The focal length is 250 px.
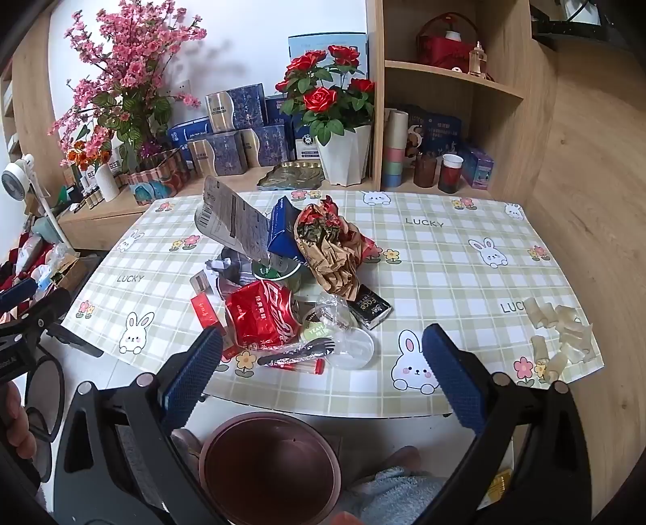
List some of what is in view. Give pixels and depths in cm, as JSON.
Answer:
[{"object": "brown bin", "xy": [266, 468], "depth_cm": 44.1}, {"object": "black spoon", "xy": [298, 353], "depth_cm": 30.3}, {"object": "worktop", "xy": [464, 258], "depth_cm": 44.7}]

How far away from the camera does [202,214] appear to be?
0.272 metres

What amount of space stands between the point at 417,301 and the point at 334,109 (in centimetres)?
48.2

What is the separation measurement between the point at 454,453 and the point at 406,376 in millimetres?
582

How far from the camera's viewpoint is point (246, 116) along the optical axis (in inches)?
29.50

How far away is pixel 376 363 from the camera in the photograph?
312mm

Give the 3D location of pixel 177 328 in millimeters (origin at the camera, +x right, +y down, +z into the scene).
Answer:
(-249, 118, 358)

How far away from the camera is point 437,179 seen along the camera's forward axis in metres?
0.734

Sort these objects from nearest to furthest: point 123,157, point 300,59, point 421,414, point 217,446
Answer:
point 421,414 → point 217,446 → point 300,59 → point 123,157

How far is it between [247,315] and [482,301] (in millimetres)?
385

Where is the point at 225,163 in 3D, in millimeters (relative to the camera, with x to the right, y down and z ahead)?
(-373, -363, 841)

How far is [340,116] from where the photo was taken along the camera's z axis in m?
0.552

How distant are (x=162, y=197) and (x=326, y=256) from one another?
79.7 centimetres

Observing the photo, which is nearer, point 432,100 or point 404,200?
point 404,200

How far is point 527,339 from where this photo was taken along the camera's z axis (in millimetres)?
298

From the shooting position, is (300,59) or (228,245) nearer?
(228,245)

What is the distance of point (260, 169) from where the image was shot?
0.884 meters

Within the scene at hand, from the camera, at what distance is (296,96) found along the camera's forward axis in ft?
1.794
